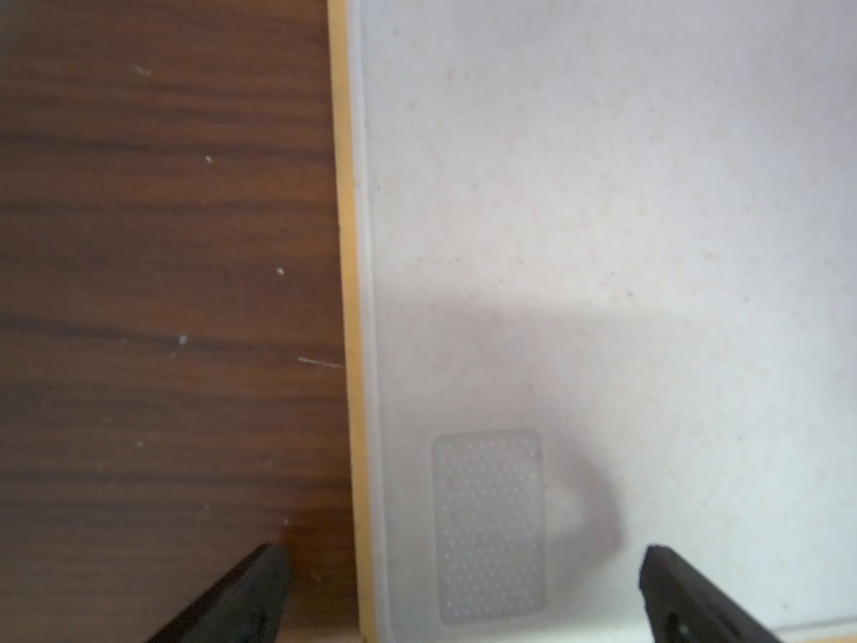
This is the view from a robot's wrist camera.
What lateral offset separates the cutting board at x=656, y=202 from the gripper's fingertips? Answer in inches. Something like 2.1 inches right.
If the hand keeps moving straight where it points, how far until the fingertips are level with the cutting board at x=656, y=202? Answer in inches. 1.8 inches forward.
Seen from my wrist camera, is the cutting board at x=656, y=202 above or below my line, and how far? Answer in inches. Jog 3.0 inches up.
